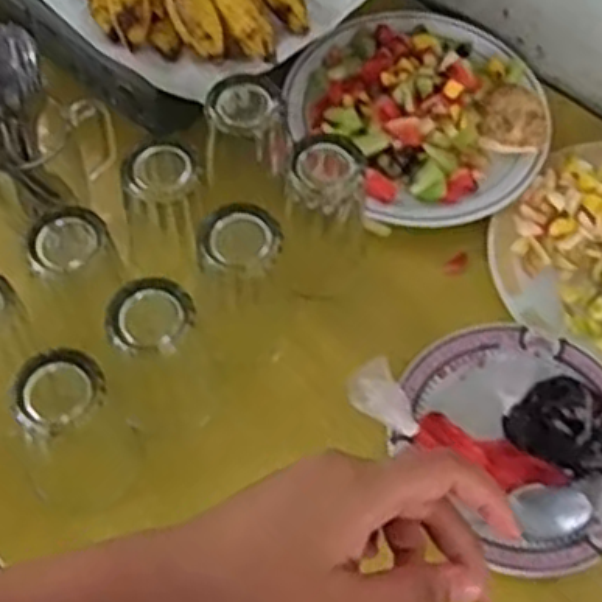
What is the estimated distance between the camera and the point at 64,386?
62.8 cm

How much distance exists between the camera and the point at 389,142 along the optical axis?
780mm

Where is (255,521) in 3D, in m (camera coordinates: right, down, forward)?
(-0.018, 0.088, 0.387)

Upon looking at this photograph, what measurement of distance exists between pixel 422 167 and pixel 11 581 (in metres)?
0.499

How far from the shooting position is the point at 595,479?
2.212 ft

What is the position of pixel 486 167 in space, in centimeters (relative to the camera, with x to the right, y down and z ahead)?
(15.4, -11.2, 79.8)

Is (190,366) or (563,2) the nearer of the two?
(190,366)

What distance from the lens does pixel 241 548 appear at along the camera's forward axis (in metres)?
0.385

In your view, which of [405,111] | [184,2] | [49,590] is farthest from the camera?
[405,111]

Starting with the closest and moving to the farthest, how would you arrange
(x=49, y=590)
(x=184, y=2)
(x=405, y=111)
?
(x=49, y=590) → (x=184, y=2) → (x=405, y=111)

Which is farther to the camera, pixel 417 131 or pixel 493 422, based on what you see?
pixel 417 131

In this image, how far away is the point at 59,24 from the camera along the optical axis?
761 millimetres

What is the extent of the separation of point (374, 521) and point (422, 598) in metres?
0.035

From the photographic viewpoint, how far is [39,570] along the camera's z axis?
391 mm

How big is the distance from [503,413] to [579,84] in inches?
13.17

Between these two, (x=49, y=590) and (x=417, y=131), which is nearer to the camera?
(x=49, y=590)

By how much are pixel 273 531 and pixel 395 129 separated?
1.509 feet

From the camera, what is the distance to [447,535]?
414 millimetres

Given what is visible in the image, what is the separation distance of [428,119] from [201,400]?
0.293m

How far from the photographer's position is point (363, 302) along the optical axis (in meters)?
0.758

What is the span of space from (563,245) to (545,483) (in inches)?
7.80

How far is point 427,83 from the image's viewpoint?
2.540 ft

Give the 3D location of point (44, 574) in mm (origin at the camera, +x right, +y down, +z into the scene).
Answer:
(-104, 110, 387)
